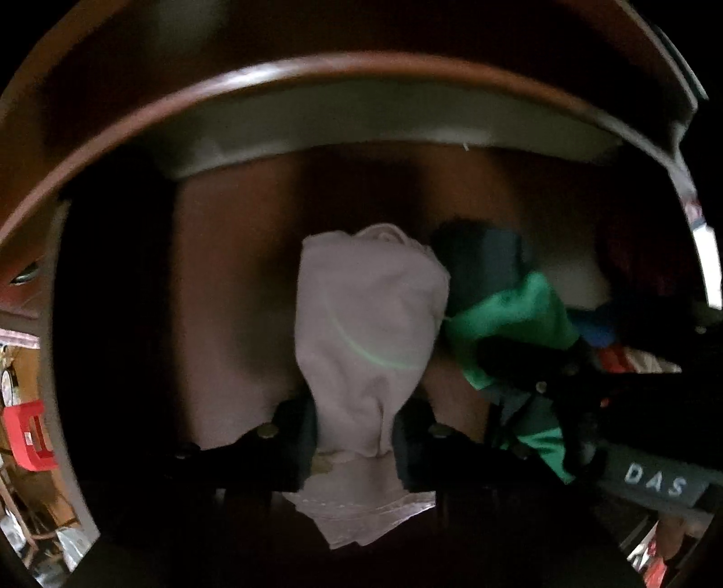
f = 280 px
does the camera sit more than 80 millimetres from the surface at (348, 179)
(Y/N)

Y

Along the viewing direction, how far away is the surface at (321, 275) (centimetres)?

10 centimetres

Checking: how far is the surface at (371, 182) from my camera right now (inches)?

5 inches

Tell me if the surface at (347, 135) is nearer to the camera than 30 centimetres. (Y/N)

Y

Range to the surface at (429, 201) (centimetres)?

13 centimetres

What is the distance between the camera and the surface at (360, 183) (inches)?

5 inches

